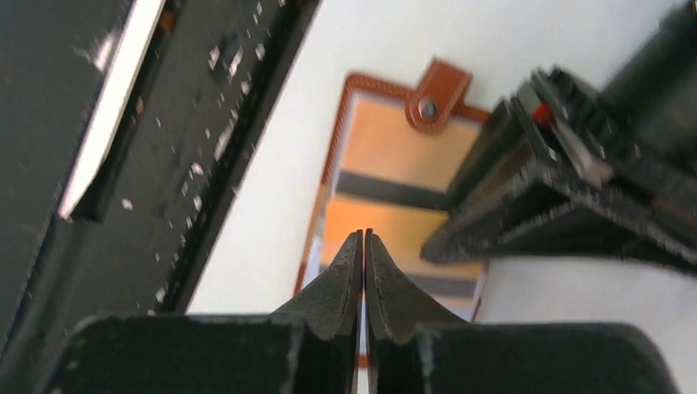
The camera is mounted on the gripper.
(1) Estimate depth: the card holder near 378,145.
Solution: 19.4 cm
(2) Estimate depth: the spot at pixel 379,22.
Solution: 19.3 cm
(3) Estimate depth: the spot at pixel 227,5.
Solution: 18.4 cm
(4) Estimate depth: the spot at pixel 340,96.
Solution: 19.9 cm
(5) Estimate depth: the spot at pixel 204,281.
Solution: 21.4 cm
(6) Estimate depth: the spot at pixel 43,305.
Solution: 20.6 cm
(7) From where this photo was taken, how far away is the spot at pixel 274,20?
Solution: 18.8 cm
